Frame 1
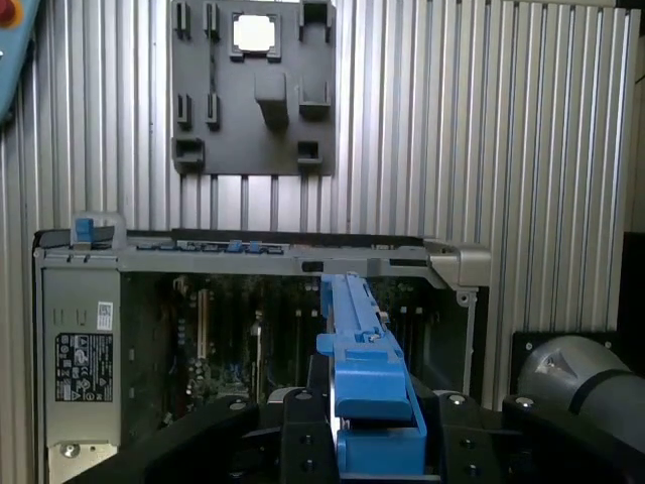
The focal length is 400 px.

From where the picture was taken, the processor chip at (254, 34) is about 49.7 centimetres away.
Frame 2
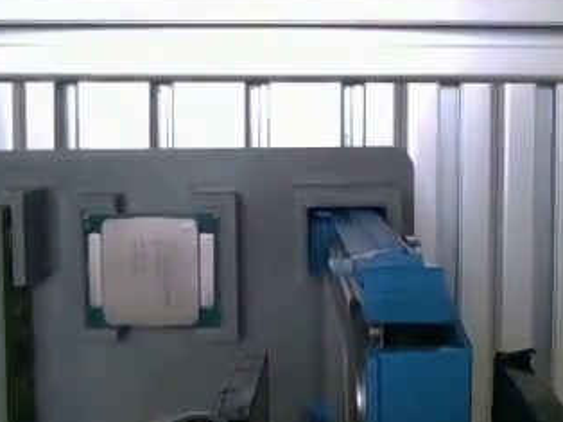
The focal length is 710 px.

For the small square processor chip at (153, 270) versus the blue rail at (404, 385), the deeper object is the small square processor chip.
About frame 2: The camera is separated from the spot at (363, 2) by 29.2 centimetres.
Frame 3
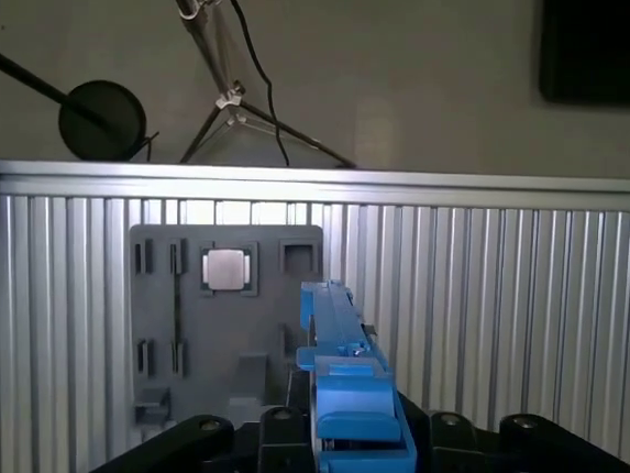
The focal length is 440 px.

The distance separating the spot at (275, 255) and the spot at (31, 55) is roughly 118.2 centimetres.
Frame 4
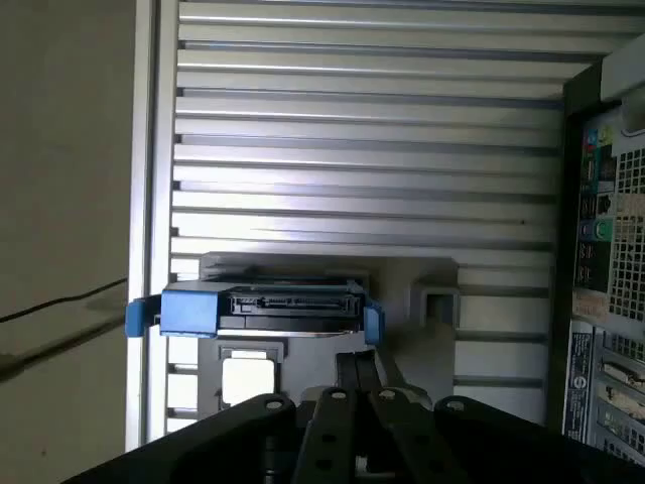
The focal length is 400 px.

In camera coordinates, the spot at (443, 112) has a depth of 34.4 centimetres.
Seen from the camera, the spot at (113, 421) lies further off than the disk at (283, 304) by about 93.6 centimetres.
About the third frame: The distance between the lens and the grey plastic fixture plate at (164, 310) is 45.2 centimetres.
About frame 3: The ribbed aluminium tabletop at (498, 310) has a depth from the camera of 50.7 centimetres.
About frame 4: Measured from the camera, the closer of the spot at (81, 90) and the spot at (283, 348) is the spot at (283, 348).
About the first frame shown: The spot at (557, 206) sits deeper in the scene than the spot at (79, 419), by 20.3 centimetres.
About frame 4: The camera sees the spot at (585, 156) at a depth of 33.6 centimetres.
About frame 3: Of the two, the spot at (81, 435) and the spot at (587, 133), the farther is the spot at (587, 133).
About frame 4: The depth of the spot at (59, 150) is 115.4 centimetres.
